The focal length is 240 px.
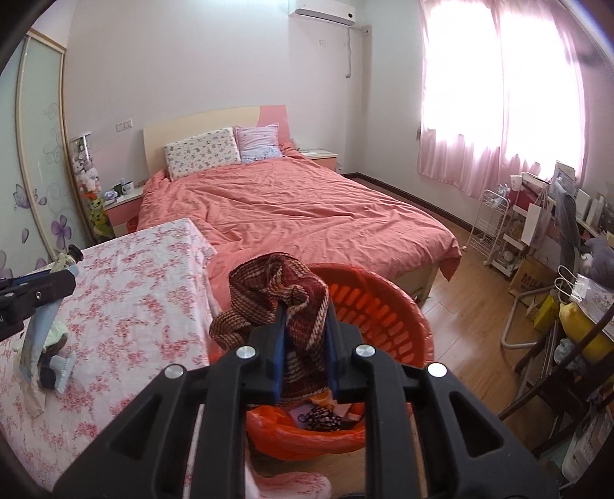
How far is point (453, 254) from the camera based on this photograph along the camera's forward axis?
3.294 ft

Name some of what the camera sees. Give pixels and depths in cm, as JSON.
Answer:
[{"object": "cloth", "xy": [277, 291], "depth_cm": 11.8}, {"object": "bin", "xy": [383, 308], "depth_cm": 35.1}]

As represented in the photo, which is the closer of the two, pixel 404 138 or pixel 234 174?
pixel 234 174

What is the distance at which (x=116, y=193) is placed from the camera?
62.29 inches

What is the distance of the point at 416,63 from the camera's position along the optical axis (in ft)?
5.764

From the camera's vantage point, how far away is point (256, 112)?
2.068 metres

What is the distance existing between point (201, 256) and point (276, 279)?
19.42 inches

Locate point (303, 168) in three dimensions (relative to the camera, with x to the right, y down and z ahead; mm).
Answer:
(-13, -669, 1834)

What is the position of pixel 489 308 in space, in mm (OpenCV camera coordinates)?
(1185, 372, 1144)

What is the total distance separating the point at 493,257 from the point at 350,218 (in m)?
1.393

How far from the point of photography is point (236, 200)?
133.6 cm

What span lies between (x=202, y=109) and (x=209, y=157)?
57.3cm

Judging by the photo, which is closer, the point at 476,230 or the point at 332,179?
the point at 332,179

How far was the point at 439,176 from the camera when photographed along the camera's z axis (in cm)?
205.3

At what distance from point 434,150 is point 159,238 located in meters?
2.454

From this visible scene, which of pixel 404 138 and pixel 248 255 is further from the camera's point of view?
pixel 404 138

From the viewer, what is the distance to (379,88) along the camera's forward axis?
2.322 metres

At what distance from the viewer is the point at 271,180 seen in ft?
5.258
